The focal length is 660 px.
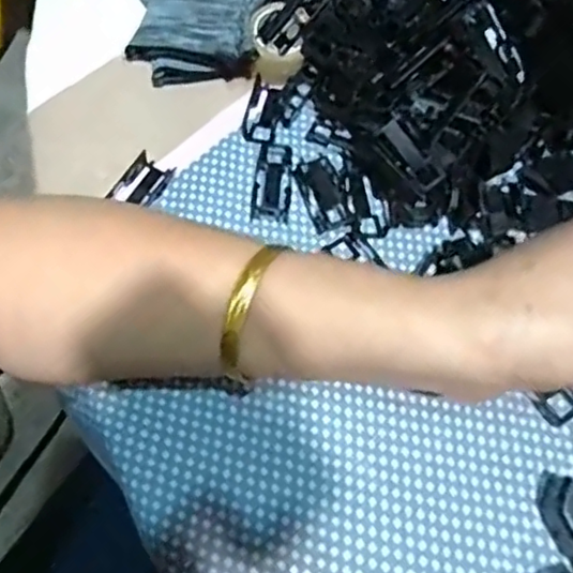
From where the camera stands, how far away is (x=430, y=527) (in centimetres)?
28.2

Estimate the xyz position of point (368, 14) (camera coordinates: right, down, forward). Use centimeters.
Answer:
(4.2, -13.7, 32.5)

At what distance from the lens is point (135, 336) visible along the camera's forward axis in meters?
0.256

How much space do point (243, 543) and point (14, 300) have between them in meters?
0.132

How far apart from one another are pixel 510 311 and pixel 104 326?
5.72 inches

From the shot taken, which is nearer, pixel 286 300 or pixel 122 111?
pixel 286 300

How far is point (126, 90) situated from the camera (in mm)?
345

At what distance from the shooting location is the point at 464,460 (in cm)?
29.2

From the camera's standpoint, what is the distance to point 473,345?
0.232 meters

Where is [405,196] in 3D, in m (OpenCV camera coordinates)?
(0.057, -0.044, 0.325)

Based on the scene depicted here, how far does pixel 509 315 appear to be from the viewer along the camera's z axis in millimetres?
229

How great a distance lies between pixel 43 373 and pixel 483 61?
24.5 centimetres

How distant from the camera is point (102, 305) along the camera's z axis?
0.248 metres

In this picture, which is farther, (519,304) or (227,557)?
(227,557)

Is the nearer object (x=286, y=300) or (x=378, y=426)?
(x=286, y=300)

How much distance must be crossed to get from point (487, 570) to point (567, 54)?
0.736ft

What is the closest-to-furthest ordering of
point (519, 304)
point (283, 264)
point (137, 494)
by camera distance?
point (519, 304)
point (283, 264)
point (137, 494)

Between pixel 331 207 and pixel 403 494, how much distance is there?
13.2 cm

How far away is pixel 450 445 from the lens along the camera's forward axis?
0.294 m

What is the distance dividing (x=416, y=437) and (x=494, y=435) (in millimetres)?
33

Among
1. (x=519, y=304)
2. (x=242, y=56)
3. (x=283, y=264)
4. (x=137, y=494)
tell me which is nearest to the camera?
(x=519, y=304)

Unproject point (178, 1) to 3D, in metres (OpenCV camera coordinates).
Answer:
(-0.060, -0.158, 0.349)

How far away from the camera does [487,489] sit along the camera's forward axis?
0.289 meters
